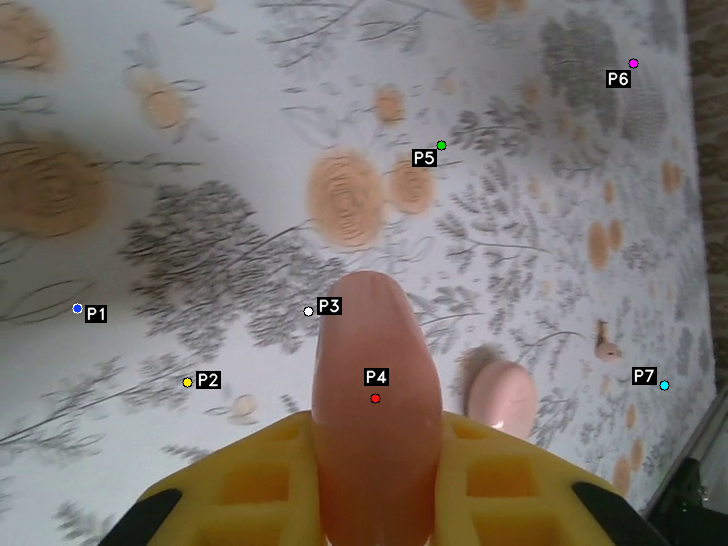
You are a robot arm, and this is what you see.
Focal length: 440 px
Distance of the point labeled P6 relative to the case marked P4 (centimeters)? 50.6
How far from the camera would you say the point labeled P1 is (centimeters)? 12.4
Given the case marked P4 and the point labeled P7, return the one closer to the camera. case marked P4
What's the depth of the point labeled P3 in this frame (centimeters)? 17.5
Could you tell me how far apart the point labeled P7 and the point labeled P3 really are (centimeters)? 45.6
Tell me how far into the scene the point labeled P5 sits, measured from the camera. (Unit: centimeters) 23.3
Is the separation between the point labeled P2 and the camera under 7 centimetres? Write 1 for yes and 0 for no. 0
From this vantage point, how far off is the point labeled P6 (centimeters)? 43.4
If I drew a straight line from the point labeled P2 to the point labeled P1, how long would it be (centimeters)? 3.9
